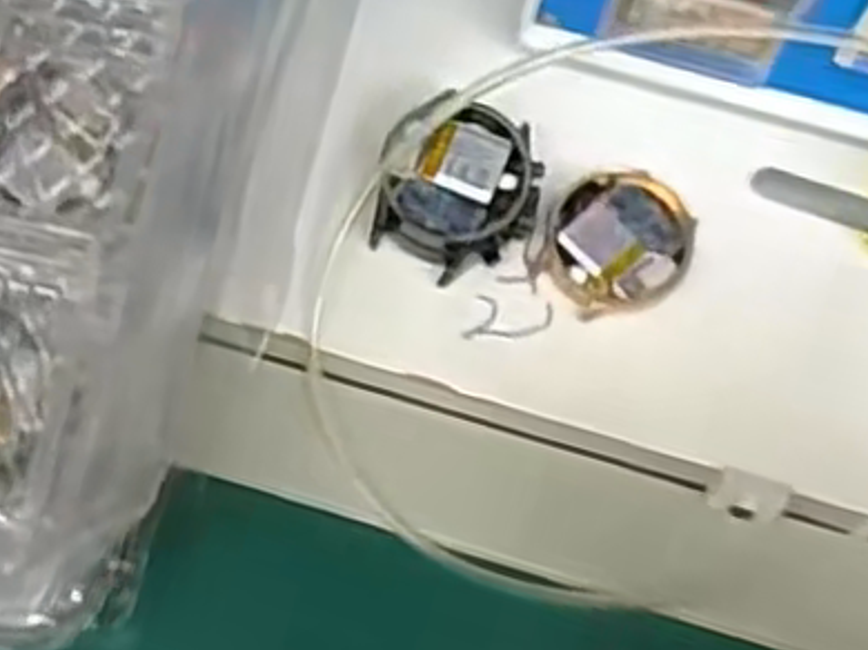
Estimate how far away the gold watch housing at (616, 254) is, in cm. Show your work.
Edge pixels: (542, 245), (694, 245)
Actual span ≈ 4.7 cm
Span in the image = 694 - 542 = 152 px
Focal length ≈ 1270 px
Distance = focal length × actual span / span in the image = 1270 × 4.7 / 152 = 39.3 cm
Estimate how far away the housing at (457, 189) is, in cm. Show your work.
Edge pixels: (447, 92), (446, 285)
Actual span ≈ 5.9 cm
Span in the image = √((447 - 446)² + (285 - 92)²) = 193 px
Distance = focal length × actual span / span in the image = 1270 × 5.9 / 193 = 38.8 cm
